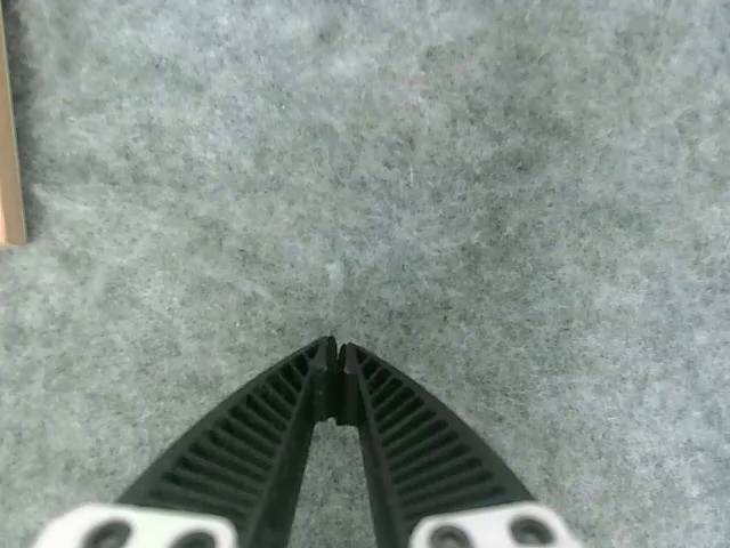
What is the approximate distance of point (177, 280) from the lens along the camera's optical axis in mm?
133

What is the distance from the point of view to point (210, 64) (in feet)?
0.46

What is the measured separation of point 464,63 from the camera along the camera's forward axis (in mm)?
146

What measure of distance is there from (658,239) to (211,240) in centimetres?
12.4

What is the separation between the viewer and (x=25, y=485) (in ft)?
0.41

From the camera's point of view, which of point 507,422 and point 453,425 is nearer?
point 453,425

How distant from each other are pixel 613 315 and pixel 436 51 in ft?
0.29

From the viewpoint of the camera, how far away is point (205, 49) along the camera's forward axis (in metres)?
0.14

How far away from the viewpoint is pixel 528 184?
14.6cm

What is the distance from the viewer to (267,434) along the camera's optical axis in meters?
0.10

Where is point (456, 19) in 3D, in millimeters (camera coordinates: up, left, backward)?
(70, -27, -147)

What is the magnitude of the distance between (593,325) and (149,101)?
134 mm

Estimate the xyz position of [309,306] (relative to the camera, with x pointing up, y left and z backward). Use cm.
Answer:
(-1.0, 1.3, -13.6)

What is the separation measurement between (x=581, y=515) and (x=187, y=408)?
0.11m

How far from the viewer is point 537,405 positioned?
0.464 ft

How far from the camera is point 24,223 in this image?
129 millimetres

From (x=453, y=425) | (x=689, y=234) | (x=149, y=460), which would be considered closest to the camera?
(x=453, y=425)

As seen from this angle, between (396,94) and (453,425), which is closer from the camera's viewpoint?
(453,425)

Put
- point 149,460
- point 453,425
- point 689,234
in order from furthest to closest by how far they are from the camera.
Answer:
point 689,234
point 149,460
point 453,425

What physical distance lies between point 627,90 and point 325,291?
0.345 feet

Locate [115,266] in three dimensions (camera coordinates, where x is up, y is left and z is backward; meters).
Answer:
(0.000, 0.062, -0.131)

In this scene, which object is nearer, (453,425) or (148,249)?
(453,425)
